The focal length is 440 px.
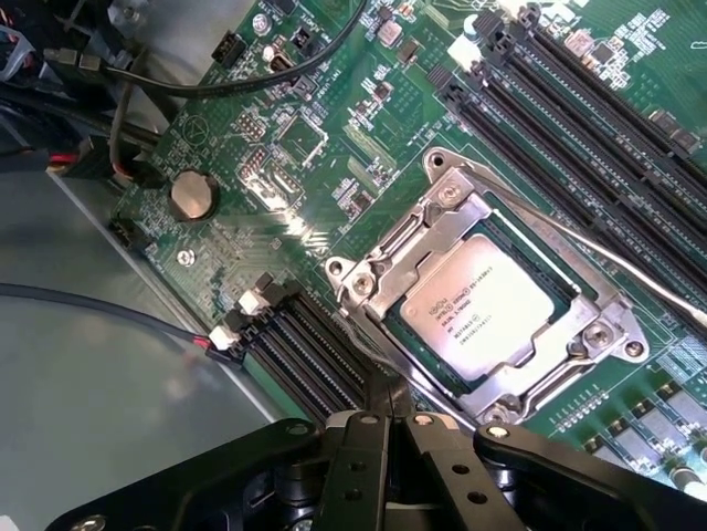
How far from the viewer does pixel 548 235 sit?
14.7cm

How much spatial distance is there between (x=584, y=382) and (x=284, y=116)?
150 millimetres

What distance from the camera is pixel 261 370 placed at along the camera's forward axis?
187 millimetres

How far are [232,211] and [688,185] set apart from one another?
0.538 ft

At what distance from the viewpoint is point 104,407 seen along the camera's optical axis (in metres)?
0.155

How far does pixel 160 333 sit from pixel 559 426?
15.7cm

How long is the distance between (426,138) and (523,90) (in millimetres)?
35

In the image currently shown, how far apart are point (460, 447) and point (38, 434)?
0.449ft

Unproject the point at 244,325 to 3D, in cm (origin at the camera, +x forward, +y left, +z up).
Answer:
(17.1, 4.2, -2.2)

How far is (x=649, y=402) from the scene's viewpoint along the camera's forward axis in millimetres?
146

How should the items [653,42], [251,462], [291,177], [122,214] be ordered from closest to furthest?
[251,462] → [653,42] → [291,177] → [122,214]

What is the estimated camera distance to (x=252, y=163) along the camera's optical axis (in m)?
0.179

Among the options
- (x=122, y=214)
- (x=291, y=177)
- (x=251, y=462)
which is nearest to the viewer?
(x=251, y=462)

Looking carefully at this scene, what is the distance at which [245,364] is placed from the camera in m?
0.188

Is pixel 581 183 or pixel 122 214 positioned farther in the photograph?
pixel 122 214

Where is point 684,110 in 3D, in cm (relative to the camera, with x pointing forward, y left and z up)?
(13.6, -10.5, 5.1)

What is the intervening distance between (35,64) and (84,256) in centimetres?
9.2

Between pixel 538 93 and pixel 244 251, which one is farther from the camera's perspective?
pixel 244 251

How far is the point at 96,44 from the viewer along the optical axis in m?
0.202

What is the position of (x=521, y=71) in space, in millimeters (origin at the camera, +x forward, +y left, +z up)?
(144, -56, 66)

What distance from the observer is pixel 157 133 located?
20.8cm

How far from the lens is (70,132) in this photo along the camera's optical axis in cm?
21.3

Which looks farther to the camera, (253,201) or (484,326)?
(253,201)
